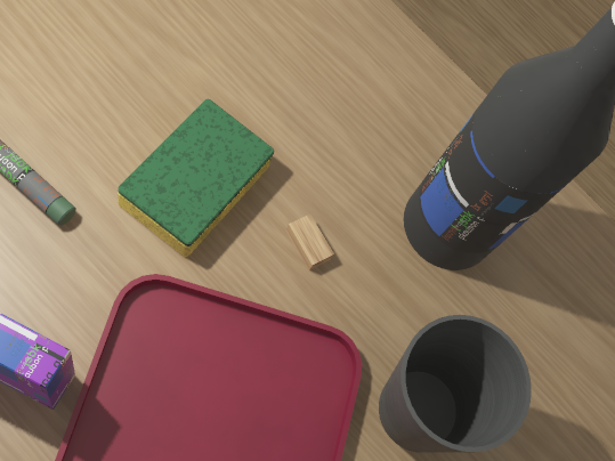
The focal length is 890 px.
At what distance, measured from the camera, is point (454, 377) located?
0.635 m

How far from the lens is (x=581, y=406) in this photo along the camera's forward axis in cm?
66.8

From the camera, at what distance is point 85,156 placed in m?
0.664

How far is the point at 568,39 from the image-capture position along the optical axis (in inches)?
74.19

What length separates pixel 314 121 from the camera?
71.2 cm

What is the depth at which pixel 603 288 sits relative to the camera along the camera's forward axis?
2.325 ft

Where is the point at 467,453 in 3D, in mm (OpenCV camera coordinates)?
(115, 160, 638)

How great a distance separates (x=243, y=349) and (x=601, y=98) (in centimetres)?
29.8

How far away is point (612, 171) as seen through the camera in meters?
1.782

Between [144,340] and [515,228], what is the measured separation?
26.8cm

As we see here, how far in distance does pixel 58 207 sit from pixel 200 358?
0.144 metres

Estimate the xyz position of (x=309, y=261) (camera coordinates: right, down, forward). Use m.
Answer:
(0.002, 0.023, 0.656)

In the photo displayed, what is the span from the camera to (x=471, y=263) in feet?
2.221

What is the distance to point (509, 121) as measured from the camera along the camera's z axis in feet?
1.692

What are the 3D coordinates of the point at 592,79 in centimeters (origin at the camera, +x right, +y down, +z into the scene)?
(15.3, -8.1, 47.1)

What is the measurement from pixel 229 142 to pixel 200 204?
0.055 meters
